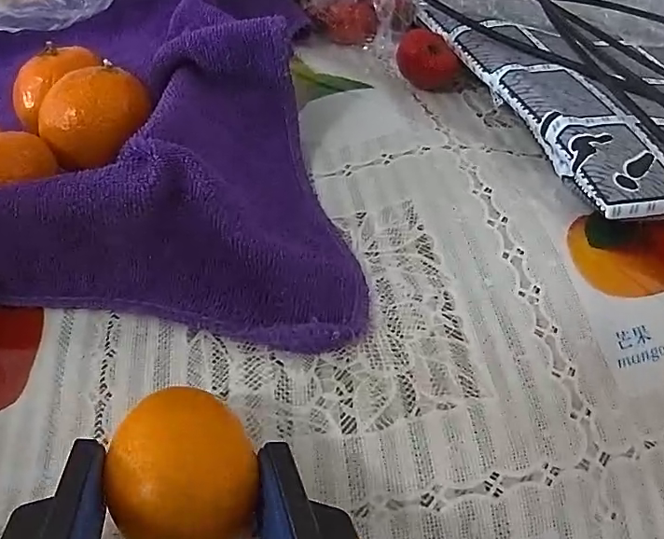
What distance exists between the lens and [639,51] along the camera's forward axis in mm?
241

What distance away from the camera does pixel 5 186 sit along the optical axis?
0.488 ft

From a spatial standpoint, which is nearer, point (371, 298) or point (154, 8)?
point (371, 298)

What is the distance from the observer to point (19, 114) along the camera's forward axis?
210mm

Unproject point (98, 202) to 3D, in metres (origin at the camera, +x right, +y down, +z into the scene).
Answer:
(-0.062, -0.019, 0.146)

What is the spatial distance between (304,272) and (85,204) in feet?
0.21

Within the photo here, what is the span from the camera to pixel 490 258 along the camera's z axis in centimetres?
17.0

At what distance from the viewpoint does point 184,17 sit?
227 mm

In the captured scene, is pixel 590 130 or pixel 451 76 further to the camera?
pixel 451 76

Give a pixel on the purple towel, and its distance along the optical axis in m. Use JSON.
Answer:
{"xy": [172, 235], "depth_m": 0.149}

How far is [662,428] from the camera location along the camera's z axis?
0.13 meters

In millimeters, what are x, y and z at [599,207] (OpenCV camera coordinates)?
(87, -20, 169)

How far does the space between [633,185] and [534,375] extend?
0.245ft

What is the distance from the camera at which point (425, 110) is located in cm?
22.8

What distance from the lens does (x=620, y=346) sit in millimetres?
146

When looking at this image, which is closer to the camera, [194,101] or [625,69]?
[194,101]

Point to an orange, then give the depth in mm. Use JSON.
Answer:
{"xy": [180, 472], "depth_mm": 97}

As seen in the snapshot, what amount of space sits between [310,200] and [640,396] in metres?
0.12

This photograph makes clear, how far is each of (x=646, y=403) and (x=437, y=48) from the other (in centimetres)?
16.9
